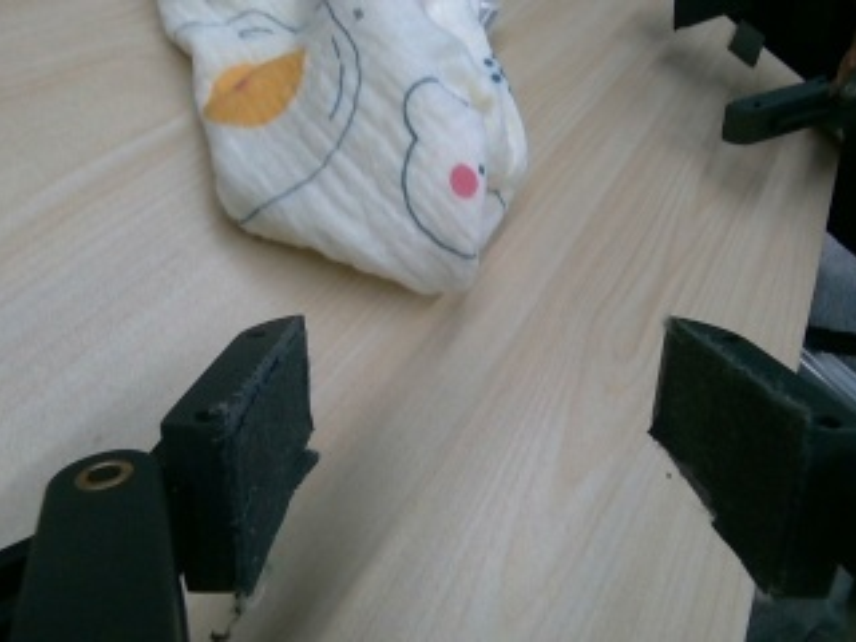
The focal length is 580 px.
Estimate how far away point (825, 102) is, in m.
0.247
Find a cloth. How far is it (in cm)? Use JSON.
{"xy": [367, 145], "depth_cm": 15.1}
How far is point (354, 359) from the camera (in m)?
0.162
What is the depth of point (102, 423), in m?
0.131
